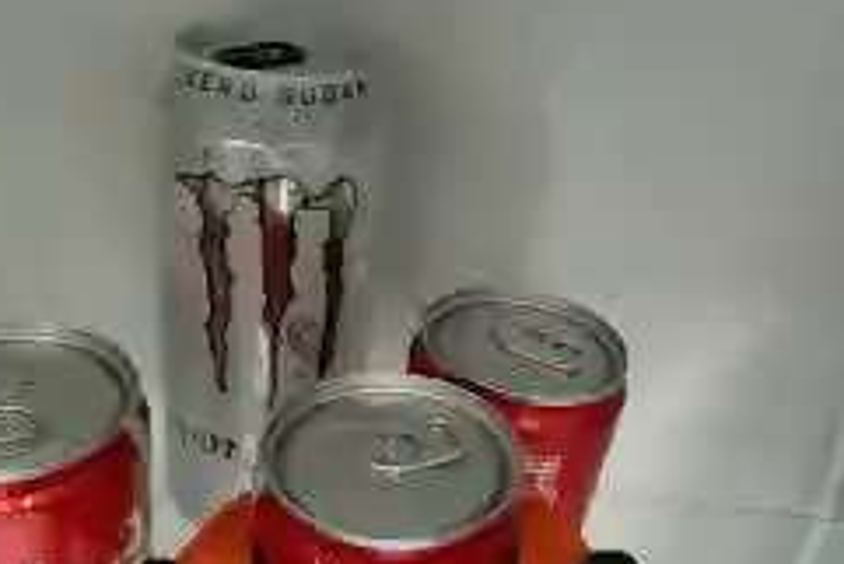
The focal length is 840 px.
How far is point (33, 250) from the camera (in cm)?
31.0
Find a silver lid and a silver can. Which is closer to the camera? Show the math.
Silver lid: pixel (379, 457), depth ≈ 15.3 cm
Silver can: pixel (267, 113), depth ≈ 20.7 cm
Compare the depths: 15.3 < 20.7
Answer: silver lid
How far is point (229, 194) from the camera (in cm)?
21.3
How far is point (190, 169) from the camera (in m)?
0.21
